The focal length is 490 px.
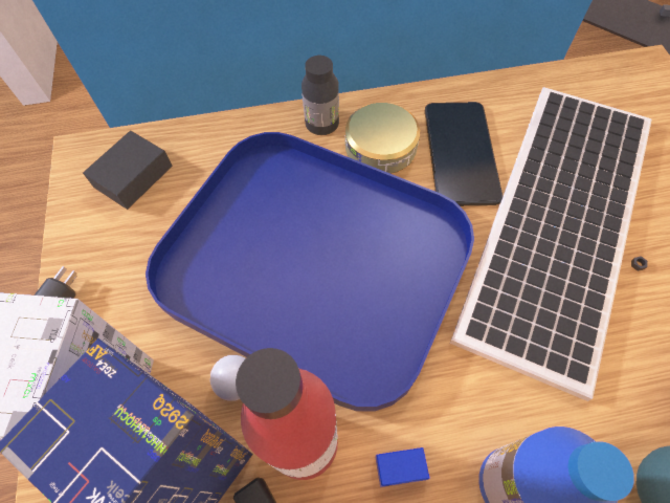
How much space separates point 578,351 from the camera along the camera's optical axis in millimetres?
447

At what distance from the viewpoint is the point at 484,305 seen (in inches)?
18.50

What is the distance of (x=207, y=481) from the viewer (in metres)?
0.35

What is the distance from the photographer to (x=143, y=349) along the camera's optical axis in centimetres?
47.2

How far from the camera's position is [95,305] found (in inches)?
19.47

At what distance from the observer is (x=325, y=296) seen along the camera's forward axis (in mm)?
492

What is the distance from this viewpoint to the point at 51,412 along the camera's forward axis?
10.19 inches

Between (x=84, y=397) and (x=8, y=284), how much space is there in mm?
1408

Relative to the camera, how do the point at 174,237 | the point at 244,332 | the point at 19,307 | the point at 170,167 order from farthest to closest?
the point at 170,167 > the point at 174,237 > the point at 244,332 > the point at 19,307

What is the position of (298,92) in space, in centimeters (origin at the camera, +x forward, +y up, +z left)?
(85.2, 27.6, 6.3)

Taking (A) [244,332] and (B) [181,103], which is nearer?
(A) [244,332]

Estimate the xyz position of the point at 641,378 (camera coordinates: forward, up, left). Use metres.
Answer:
(0.452, -0.117, -0.283)

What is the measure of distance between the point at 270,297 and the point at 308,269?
0.05 m

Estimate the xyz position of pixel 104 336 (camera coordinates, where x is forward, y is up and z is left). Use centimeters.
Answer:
(37.1, -6.5, 17.5)

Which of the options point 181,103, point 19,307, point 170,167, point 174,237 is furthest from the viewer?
point 181,103

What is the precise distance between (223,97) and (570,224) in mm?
588

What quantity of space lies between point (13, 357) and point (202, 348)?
0.585 feet

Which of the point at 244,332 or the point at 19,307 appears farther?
the point at 244,332

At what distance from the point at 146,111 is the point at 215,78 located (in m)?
0.14

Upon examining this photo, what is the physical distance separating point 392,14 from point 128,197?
1.597 feet

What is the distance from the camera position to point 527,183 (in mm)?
536

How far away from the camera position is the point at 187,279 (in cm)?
50.3

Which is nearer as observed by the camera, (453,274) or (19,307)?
(19,307)
